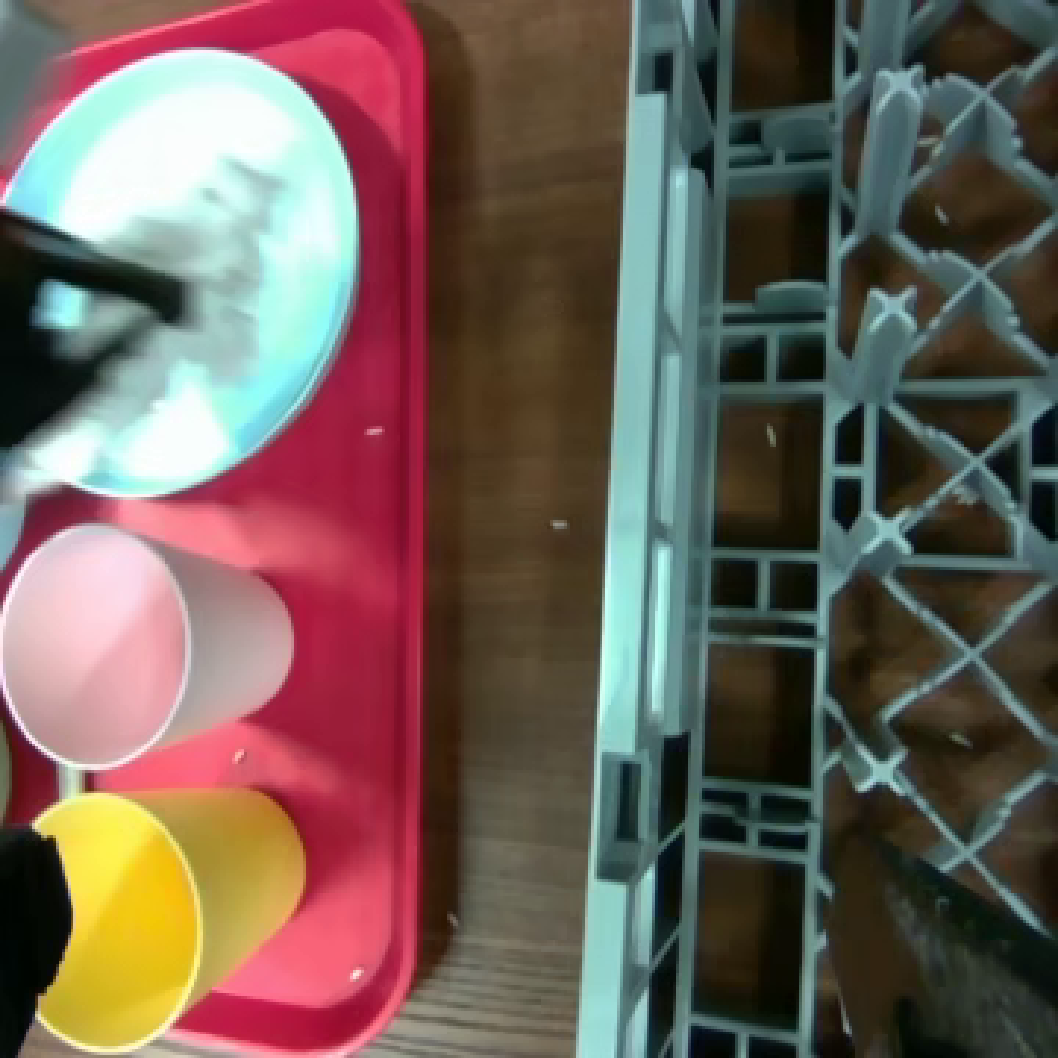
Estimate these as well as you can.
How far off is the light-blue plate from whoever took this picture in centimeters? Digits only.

40.2

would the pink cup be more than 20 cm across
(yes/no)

No

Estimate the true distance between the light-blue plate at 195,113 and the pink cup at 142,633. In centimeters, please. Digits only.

22.1

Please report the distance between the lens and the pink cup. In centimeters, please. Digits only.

34.7

